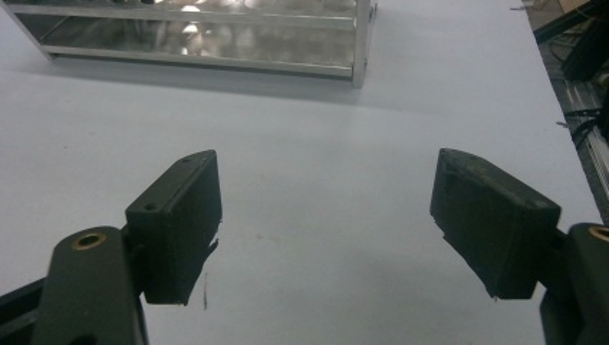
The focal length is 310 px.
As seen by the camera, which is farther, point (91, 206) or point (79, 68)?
point (79, 68)

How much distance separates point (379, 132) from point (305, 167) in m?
0.05

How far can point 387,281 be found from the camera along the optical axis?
12.4cm

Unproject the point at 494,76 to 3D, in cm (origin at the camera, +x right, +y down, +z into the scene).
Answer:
(11.7, -5.8, 19.0)

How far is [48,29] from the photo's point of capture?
22.1 centimetres

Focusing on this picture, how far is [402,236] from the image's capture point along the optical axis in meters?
0.13

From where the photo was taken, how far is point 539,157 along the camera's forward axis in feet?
0.50

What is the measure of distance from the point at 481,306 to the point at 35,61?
13.09 inches

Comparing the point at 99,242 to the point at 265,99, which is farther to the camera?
the point at 265,99

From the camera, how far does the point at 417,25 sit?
0.23 m

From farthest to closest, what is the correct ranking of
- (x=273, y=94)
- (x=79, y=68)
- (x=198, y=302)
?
(x=79, y=68)
(x=273, y=94)
(x=198, y=302)

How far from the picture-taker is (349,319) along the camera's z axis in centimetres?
11.7

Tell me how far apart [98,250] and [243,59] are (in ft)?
0.54

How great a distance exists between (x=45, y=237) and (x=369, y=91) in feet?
0.61

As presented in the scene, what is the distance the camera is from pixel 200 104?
0.20 metres

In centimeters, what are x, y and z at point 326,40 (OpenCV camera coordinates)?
(1.3, -7.7, 18.2)

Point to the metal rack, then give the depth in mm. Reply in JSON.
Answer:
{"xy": [216, 35], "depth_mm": 196}

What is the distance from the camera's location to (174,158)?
17.0 centimetres
